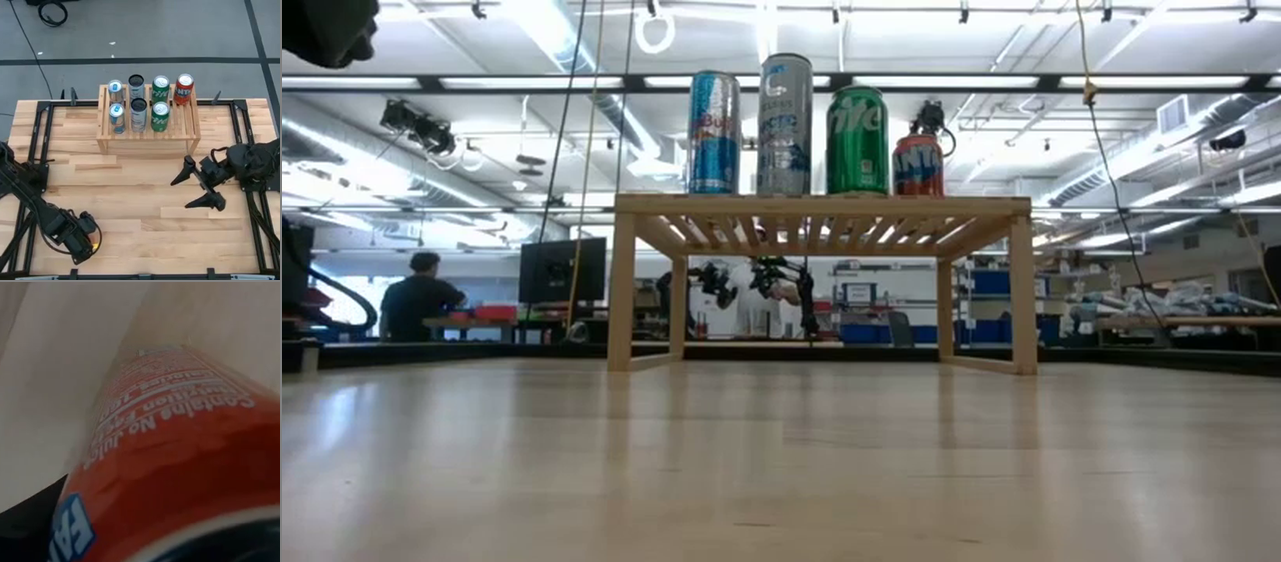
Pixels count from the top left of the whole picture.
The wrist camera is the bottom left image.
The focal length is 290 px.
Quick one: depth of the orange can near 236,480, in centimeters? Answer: The depth is 4.5 centimeters.
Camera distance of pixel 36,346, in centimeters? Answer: Around 14.3 centimeters.
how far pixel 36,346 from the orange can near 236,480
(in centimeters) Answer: Roughly 12.5 centimeters.
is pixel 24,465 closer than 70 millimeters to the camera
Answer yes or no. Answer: no
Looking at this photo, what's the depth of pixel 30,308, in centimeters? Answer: 13.7 centimeters from the camera.
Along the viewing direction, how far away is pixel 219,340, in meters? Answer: Depth: 0.151 meters.
